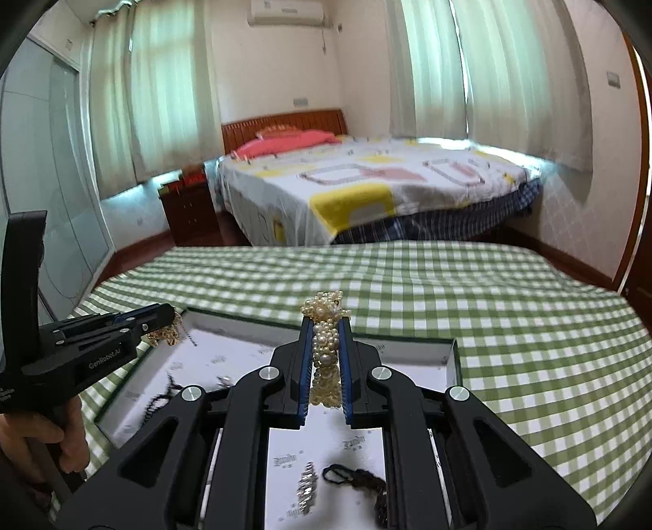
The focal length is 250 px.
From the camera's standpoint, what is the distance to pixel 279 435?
179mm

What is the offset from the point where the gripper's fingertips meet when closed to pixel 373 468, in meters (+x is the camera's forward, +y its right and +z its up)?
(0.016, 0.036, -0.124)

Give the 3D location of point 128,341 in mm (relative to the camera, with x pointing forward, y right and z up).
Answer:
(112, -120, -48)

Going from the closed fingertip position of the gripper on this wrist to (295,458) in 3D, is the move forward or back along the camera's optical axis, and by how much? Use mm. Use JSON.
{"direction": "forward", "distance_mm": 30}

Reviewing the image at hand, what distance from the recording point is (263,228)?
2.953 feet

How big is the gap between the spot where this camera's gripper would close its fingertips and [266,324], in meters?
0.155

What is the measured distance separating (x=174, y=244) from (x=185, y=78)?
160.6 centimetres

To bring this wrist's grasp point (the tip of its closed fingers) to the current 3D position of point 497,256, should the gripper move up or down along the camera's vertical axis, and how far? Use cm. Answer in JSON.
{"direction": "up", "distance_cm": 4.9}

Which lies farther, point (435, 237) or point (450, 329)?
point (435, 237)

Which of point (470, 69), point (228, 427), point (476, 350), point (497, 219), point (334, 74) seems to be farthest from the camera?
point (334, 74)

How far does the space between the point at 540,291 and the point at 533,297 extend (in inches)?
1.15

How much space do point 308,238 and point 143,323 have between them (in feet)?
1.405

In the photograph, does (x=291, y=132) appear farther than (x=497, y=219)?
Yes

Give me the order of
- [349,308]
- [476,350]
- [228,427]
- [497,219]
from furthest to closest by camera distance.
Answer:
[497,219]
[349,308]
[476,350]
[228,427]

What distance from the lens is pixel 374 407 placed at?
0.062 m

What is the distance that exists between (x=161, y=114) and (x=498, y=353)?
266.2 centimetres

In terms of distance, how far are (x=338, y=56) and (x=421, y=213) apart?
266.8cm

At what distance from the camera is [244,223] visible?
4.385ft

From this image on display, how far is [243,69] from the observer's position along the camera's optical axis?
6.214ft

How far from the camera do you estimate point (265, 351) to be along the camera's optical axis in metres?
0.267

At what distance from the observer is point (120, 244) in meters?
1.943

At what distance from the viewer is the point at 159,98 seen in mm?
1555

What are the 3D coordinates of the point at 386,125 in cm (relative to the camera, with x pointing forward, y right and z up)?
(205.8, 56.8, 128.9)

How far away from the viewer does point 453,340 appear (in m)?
0.207

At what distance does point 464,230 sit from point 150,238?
262.0 cm

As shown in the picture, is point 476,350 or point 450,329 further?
point 450,329

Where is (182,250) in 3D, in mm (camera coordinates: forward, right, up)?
(617, -398, 35)
